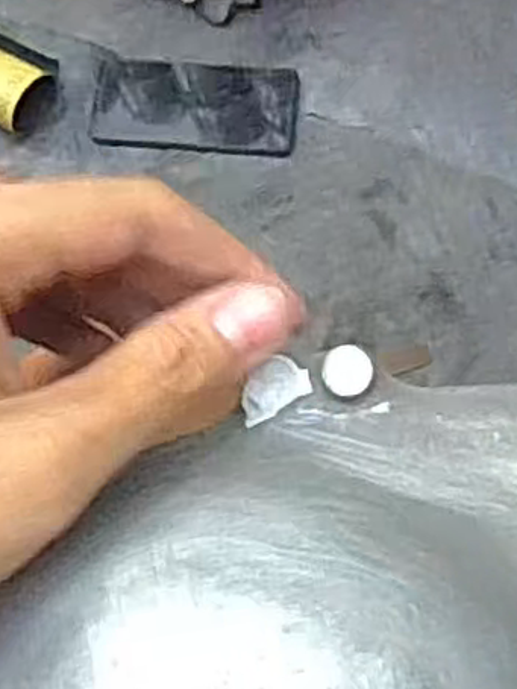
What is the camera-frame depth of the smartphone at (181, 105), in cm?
83.1
